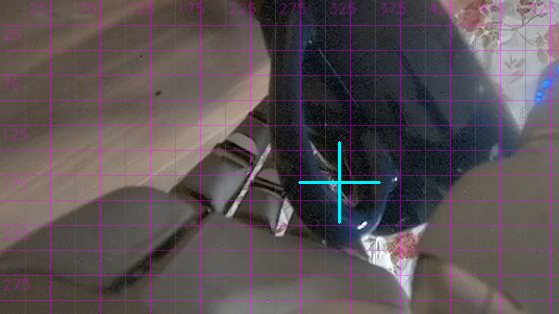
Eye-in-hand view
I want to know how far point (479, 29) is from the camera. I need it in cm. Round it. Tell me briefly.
Around 61 centimeters.
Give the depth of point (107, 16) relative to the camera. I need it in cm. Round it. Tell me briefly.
11 centimeters from the camera.
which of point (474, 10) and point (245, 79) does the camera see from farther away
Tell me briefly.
Looks like point (474, 10).
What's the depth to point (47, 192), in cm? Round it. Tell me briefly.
Looks like 20 centimeters.
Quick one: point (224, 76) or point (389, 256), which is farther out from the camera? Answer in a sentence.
Point (389, 256) lies farther out.
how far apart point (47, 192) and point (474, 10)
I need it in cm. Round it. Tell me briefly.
About 74 centimeters.
